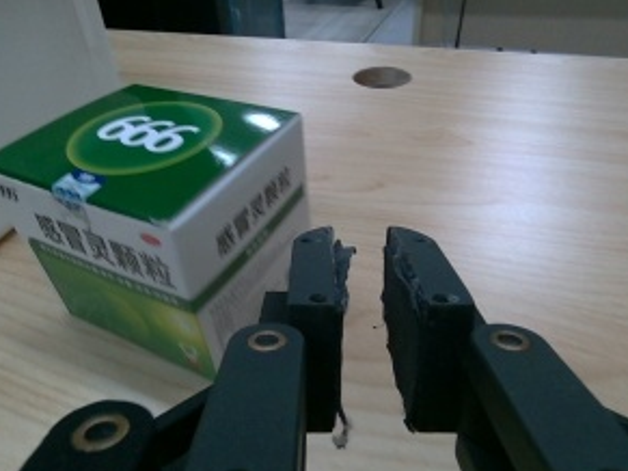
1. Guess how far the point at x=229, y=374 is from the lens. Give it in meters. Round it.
Looks like 0.06 m.
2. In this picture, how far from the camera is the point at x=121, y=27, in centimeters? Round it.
Roughly 137 cm from the viewpoint.
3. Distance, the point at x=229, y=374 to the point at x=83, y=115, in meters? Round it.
About 0.16 m, straight-line.
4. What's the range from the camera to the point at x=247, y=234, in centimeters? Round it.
16 cm.
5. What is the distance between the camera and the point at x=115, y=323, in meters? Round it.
Maybe 0.18 m.
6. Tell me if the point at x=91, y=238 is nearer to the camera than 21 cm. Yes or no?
yes
